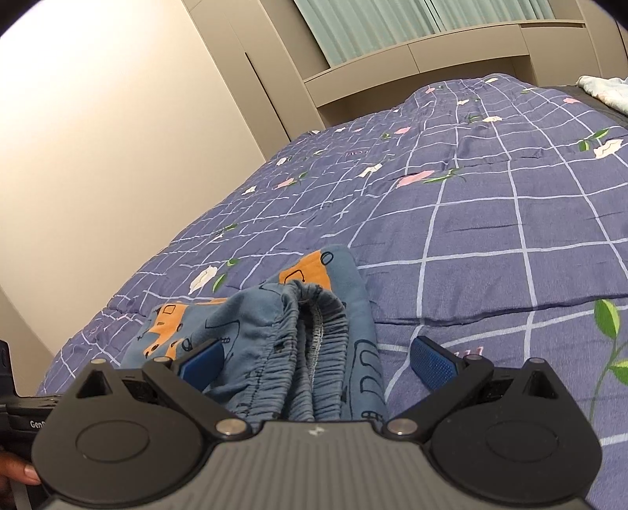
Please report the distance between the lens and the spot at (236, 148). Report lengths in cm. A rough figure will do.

The spot at (236, 148) sits about 184cm away.

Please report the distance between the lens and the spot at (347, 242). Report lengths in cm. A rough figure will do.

The spot at (347, 242) sits about 25cm away.

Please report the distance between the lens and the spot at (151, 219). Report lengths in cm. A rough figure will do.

The spot at (151, 219) sits about 135cm away.

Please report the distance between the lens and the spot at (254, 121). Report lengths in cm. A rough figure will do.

The spot at (254, 121) sits about 187cm away.

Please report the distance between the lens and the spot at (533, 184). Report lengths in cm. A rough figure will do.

The spot at (533, 184) sits about 20cm away.

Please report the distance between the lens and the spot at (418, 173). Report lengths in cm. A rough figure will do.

The spot at (418, 173) sits about 32cm away.

